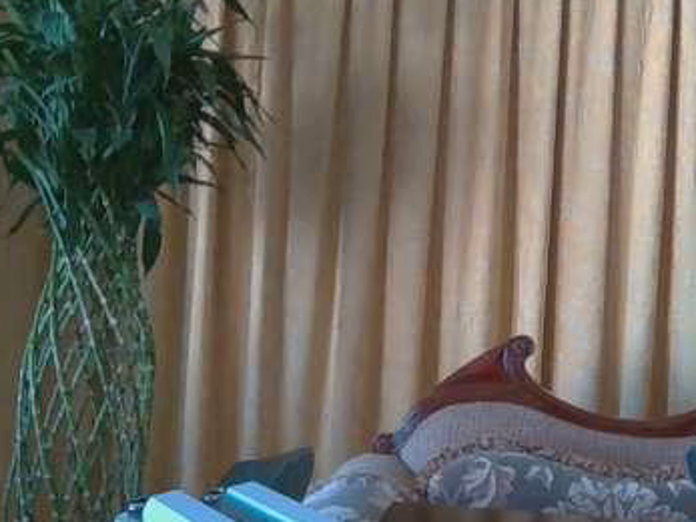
What is the depth value of pixel [410, 55]? Answer in meters. Answer: 2.51 metres.
Work out how far pixel [406, 155] is from the camera's viewpoint. Answer in meters. Answer: 2.50 metres.
What is the distance between pixel [404, 402] and pixel [626, 310], measured point to point? Answer in meters. Answer: 0.75 metres.
Tell me the distance between the camera and pixel [374, 328]. Answer in meters. Answer: 2.52 metres.
